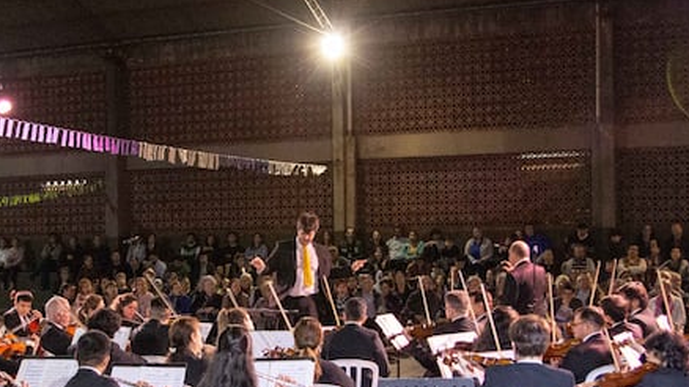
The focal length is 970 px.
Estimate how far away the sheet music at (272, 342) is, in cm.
817.2
